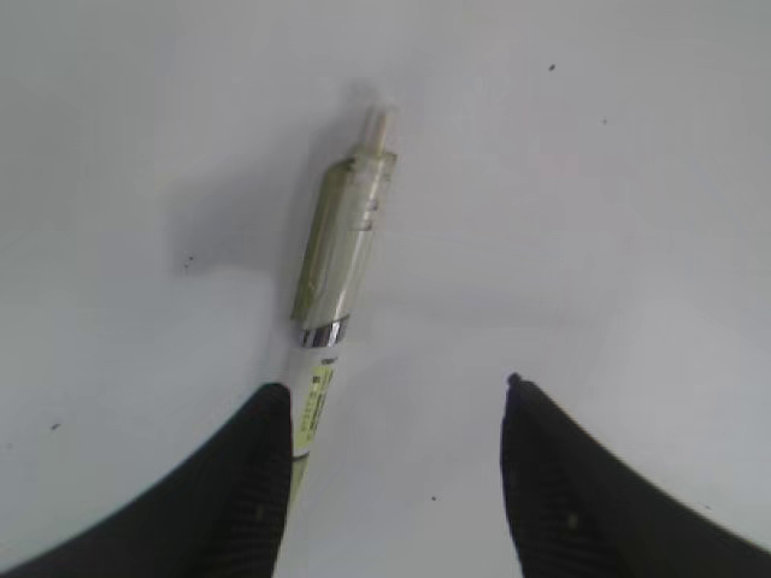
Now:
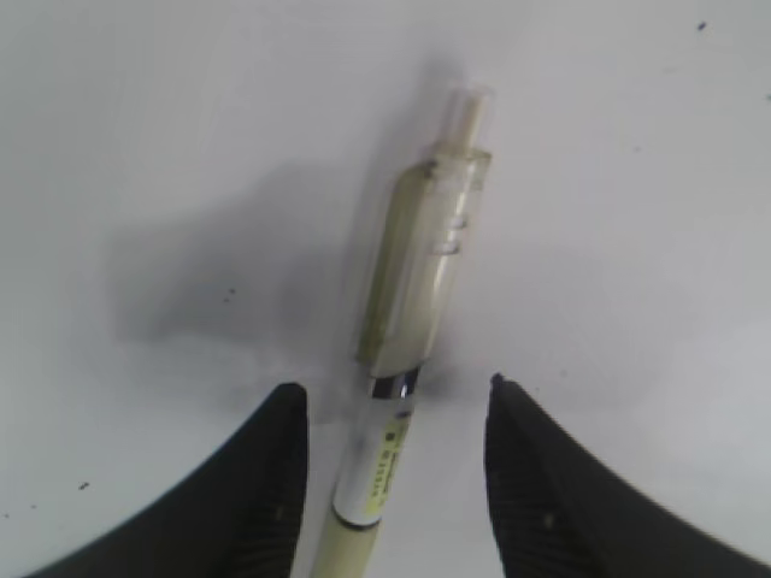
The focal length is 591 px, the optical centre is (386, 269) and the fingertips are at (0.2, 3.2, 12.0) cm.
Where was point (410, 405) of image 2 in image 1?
[336, 352]
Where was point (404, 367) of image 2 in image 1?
[329, 320]
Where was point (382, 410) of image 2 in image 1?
[310, 357]
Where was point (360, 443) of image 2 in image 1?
[291, 386]
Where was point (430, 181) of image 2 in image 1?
[350, 173]
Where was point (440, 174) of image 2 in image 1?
[357, 168]
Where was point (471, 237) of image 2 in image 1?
[382, 217]
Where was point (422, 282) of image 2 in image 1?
[343, 251]
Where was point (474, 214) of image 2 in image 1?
[383, 200]
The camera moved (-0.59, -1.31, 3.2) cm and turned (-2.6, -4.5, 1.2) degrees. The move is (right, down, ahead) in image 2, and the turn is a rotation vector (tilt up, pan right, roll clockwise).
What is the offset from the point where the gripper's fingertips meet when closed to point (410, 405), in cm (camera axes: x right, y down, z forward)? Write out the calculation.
In image 1: (336, 352)
Lens distortion: small
With the camera's turn undone = (336, 352) rotated by (2.6, 4.5, -1.2) degrees = (384, 325)
Parallax in y = 325 − 405 = -80 px
Pixels from centre = 325 − 269 = 56 px
Depth = (focal length × move down − pixels from centre × move ahead) / parallax = (591 × (-1.31) − 56 × 3.2) / (-80) = (-774.21 − 179.2) / (-80) = -953.41 / (-80) = 11.9 cm
Right of the camera = (x − centre x) × depth / focal length = (410 − 386) × 11.9 / 591 = 0.5 cm
Down from the camera = (y − centre y) × depth / focal length = (405 − 269) × 11.9 / 591 = 2.7 cm
Offset = (right, down, depth) − fingertips = (0.5, 2.7, 11.9) − (0.2, 3.2, 12.0) = (0.3, -0.5, -0.1) cm
Between the fingers? yes
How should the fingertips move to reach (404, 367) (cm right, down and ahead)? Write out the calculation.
In image 1: (329, 320)
Lens distortion: small
With the camera's turn undone = (329, 320) rotated by (2.6, 4.5, -1.2) degrees = (376, 294)
Parallax in y = 294 − 367 = -73 px
Pixels from centre = 294 − 269 = 25 px
Depth = (focal length × move down − pixels from centre × move ahead) / parallax = (591 × (-1.31) − 25 × 3.2) / (-73) = (-774.21 − 80) / (-73) = -854.21 / (-73) = 11.7 cm
Right of the camera = (x − centre x) × depth / focal length = (404 − 386) × 11.7 / 591 = 0.4 cm
Down from the camera = (y − centre y) × depth / focal length = (367 − 269) × 11.7 / 591 = 1.9 cm
Offset = (right, down, depth) − fingertips = (0.4, 1.9, 11.7) − (0.2, 3.2, 12.0) = (0.2, -1.3, -0.3) cm
Between the fingers? maybe
